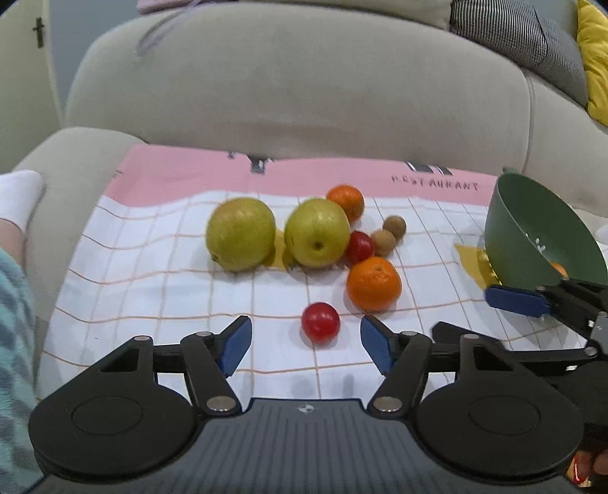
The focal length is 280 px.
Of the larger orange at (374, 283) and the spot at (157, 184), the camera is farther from the spot at (157, 184).
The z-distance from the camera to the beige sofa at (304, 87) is 39.0 cm.
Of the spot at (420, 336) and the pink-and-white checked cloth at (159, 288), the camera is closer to the spot at (420, 336).
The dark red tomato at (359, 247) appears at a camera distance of 25.9 cm.
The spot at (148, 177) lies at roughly 35.6 cm from the camera.
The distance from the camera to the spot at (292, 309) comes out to 23.3 cm.
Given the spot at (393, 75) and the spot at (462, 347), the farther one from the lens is the spot at (393, 75).
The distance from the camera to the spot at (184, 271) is 25.2 cm.
